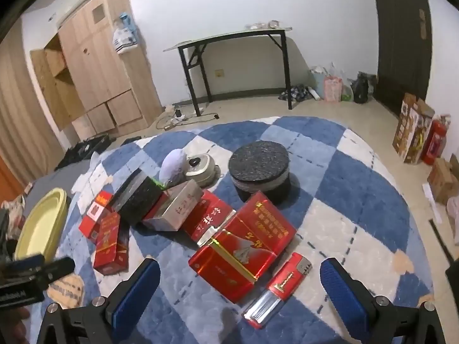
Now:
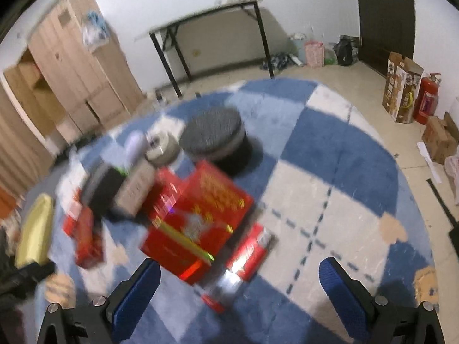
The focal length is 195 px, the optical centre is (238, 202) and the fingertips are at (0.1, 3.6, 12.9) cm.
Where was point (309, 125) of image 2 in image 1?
[340, 168]
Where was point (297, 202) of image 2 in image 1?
[329, 236]
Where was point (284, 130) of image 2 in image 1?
[318, 170]
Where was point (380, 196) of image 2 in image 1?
[394, 236]
